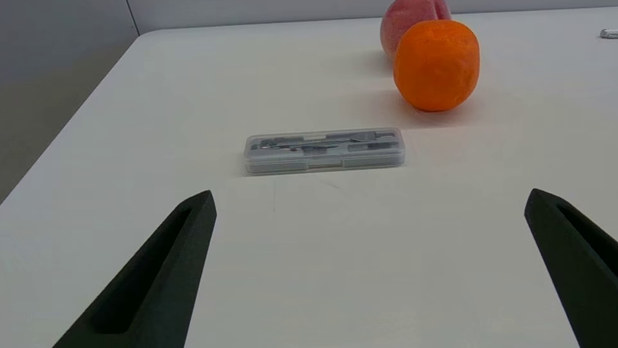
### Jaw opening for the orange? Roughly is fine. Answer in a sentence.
The orange measures 73 millimeters across.

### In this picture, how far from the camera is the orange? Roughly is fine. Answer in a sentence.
The orange is at a depth of 343 millimeters.

